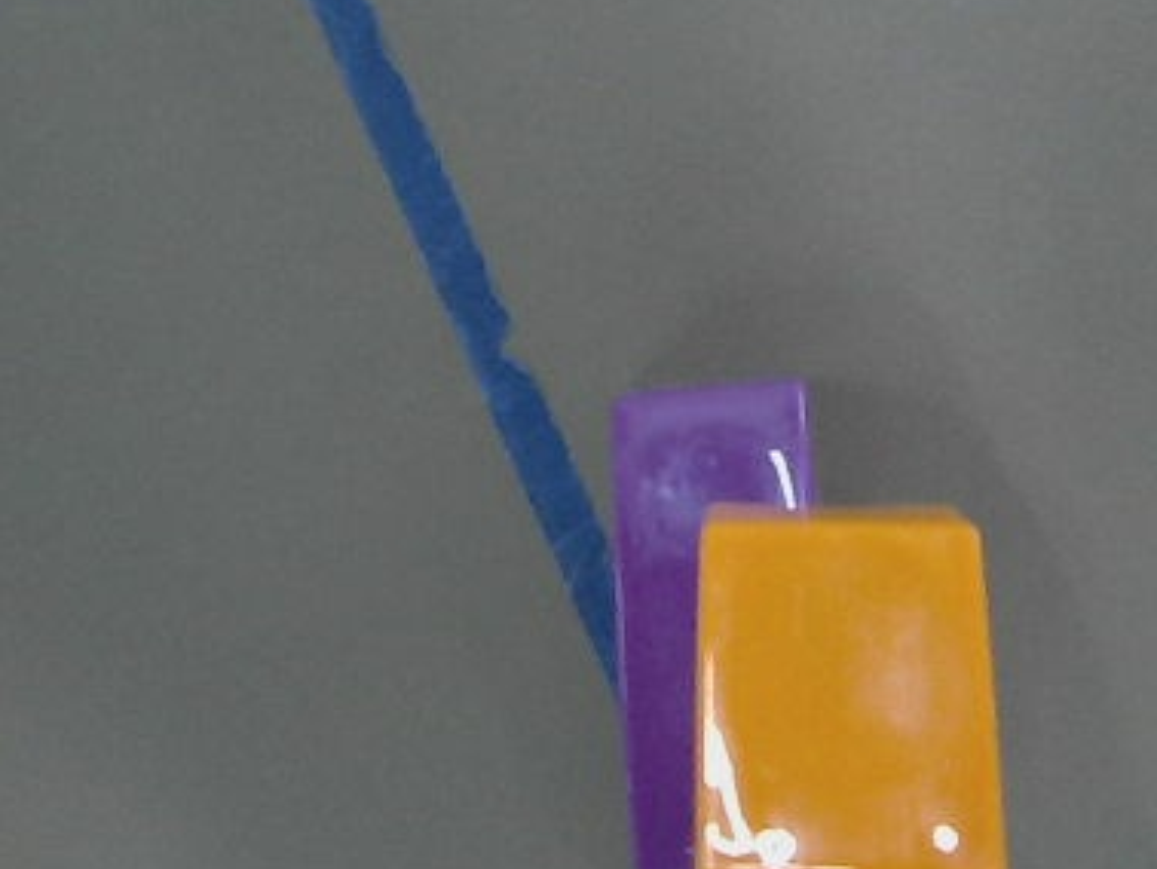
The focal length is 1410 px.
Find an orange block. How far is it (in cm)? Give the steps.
Position in the image: (852, 812)
Edge pixels: (699, 768), (999, 768)
Apparent size = 999 - 699 = 300 px
Physical size: about 3.1 cm
Depth = focal length * physical size / apparent size = 1410 * 3.1 / 300 = 14.6 cm
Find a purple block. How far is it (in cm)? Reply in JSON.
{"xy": [696, 448], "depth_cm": 21.5}
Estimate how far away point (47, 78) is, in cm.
25.1
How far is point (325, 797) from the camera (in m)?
0.24
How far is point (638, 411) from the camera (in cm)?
21.8
